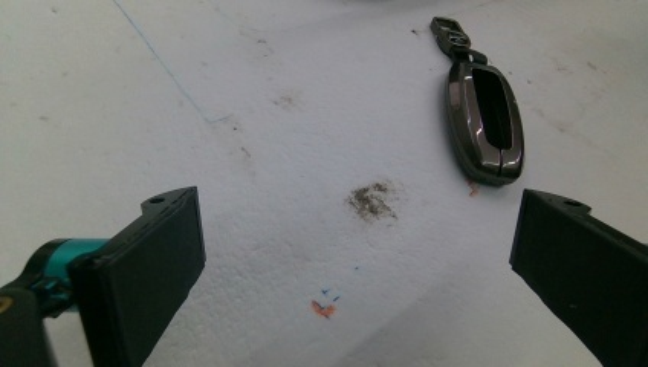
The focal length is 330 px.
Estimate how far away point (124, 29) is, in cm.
19.7
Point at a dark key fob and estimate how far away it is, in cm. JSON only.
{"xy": [486, 138], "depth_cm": 17.1}
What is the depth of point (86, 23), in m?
0.194
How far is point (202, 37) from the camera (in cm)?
20.4
